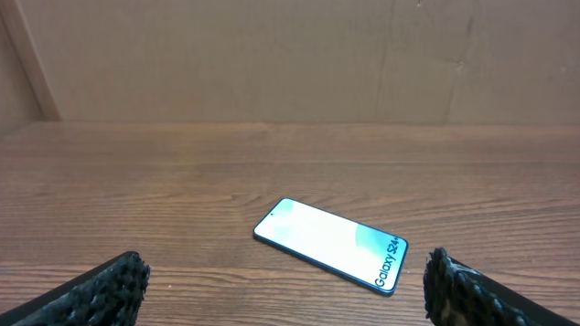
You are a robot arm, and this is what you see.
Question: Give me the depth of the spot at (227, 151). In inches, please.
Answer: around 20.1 inches

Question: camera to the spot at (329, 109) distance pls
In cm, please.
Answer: around 60.5 centimetres

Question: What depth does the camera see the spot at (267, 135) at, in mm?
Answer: around 561 millimetres

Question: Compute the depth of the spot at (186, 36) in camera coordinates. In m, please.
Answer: around 0.541 metres

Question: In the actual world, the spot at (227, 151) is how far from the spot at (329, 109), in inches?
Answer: around 9.0 inches

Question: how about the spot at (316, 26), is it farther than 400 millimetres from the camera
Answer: yes

